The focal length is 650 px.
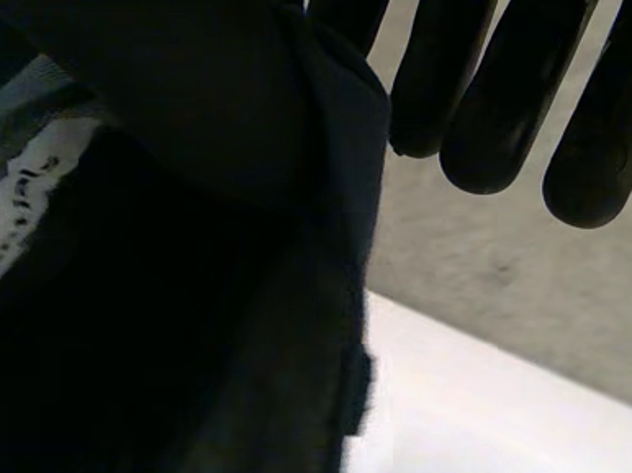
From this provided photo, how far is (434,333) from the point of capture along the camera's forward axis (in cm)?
63.2

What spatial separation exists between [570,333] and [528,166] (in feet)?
0.551

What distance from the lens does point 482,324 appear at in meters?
0.647

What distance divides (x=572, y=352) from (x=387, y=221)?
22.6 cm

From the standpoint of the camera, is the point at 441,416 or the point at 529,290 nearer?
the point at 441,416

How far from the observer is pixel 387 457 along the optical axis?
16.65 inches

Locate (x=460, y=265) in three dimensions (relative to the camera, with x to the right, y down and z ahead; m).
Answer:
(0.147, 0.030, 0.645)

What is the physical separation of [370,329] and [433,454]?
174 millimetres

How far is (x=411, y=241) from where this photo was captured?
664 mm

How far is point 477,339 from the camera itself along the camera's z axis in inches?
25.37

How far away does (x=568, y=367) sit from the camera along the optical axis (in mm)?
615

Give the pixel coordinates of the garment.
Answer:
(117, 395)

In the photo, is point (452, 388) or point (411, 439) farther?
point (452, 388)

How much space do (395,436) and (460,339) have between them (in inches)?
8.19

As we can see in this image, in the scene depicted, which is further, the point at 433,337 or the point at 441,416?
the point at 433,337

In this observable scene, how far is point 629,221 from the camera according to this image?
0.565 metres

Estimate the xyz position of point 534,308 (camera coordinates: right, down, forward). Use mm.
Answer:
(215, 71, 620)

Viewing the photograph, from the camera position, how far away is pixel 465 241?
63.8 centimetres
